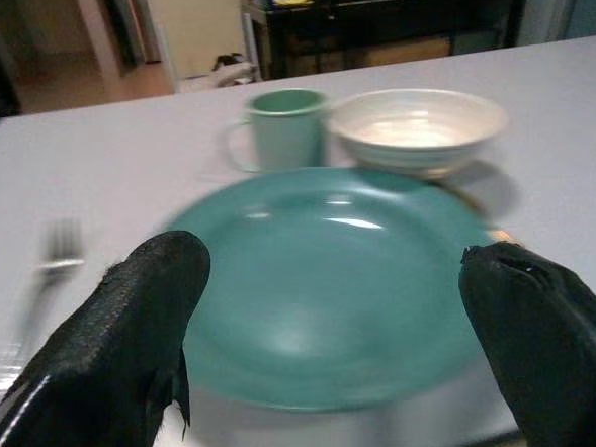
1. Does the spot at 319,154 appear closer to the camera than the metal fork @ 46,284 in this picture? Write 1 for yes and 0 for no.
0
